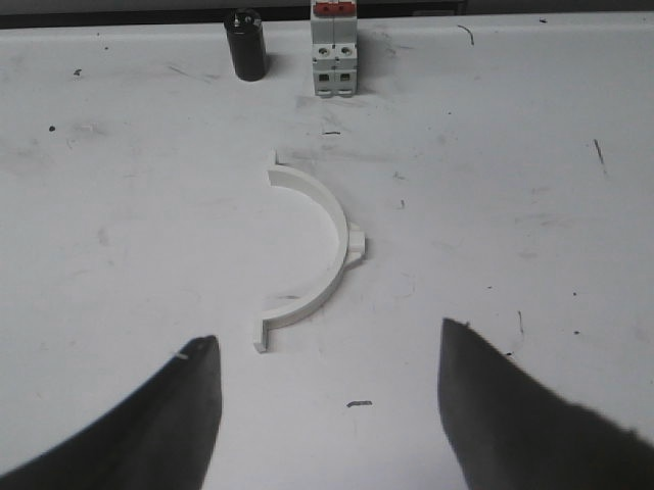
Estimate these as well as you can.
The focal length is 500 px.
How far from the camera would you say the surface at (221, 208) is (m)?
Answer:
0.382
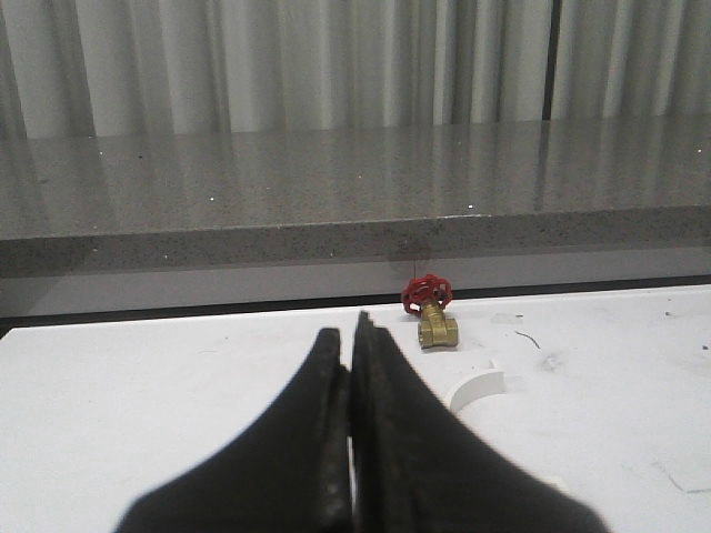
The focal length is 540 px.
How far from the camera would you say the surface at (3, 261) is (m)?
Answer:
0.544
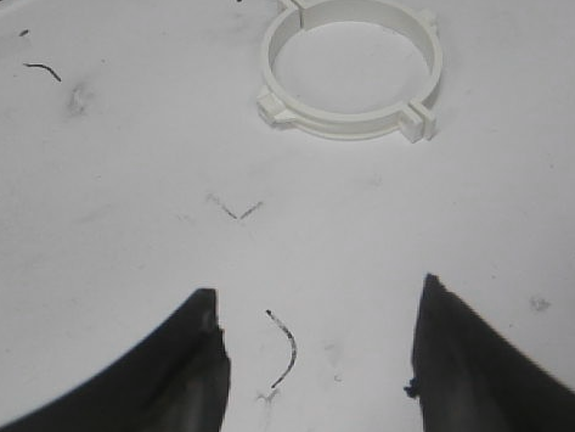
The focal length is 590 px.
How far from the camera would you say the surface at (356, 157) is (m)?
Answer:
0.379
